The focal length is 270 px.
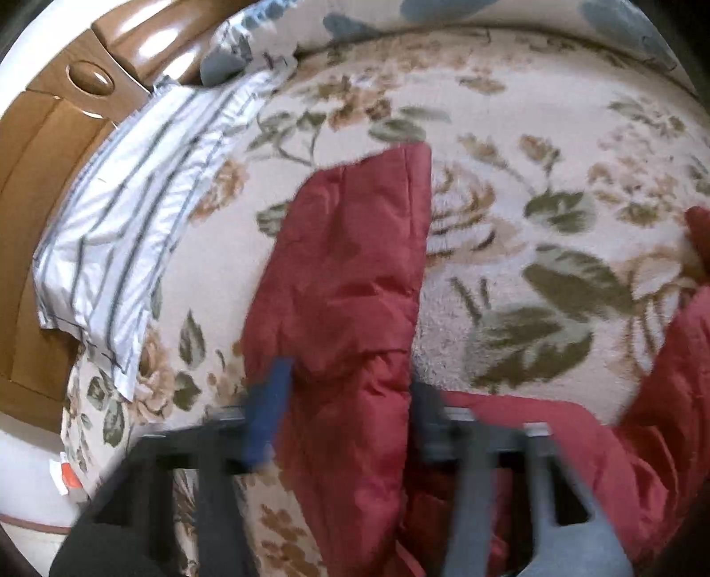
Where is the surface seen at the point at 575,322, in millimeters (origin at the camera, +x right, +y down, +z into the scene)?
(141, 19, 119)

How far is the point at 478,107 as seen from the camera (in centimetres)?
20.2

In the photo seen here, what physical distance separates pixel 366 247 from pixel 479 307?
84 millimetres

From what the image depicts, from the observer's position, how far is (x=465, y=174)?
0.604 ft

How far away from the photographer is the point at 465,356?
5.70 inches

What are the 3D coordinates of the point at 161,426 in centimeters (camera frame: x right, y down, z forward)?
(-20.1, 15.1, 23.0)

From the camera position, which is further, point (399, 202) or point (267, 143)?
point (267, 143)

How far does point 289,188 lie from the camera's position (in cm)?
26.3

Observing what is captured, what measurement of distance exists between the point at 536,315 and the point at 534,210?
7.7cm

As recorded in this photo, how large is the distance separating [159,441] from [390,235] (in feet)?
0.392

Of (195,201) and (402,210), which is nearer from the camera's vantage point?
(402,210)

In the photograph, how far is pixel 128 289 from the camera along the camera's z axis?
0.319m

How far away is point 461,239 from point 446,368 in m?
0.085

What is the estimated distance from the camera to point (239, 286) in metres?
0.243

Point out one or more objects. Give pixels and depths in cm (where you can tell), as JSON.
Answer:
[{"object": "sleeve", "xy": [351, 249], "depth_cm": 12.4}, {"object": "wooden headboard", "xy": [45, 178]}, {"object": "striped pillow", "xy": [133, 200], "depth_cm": 38.1}, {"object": "bed", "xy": [533, 133], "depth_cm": 16.9}]

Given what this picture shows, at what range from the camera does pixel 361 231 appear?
12.5 cm

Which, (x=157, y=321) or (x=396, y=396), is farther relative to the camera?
(x=157, y=321)

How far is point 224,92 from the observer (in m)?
0.430
